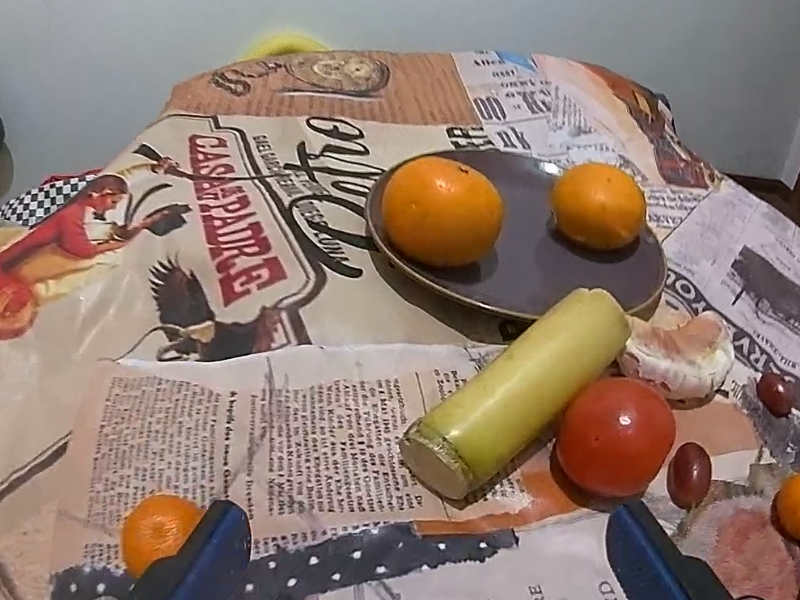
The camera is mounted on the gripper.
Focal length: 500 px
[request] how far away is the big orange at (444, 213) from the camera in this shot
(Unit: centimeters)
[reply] The depth is 24.3 cm.
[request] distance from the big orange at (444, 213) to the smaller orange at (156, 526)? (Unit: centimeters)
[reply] Roughly 19.3 cm in a straight line.
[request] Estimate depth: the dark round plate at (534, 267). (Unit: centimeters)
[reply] Maybe 29.3 cm.
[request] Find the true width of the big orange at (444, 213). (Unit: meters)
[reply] Around 0.064 m across.
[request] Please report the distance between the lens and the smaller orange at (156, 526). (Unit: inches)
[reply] Around 5.7 in.
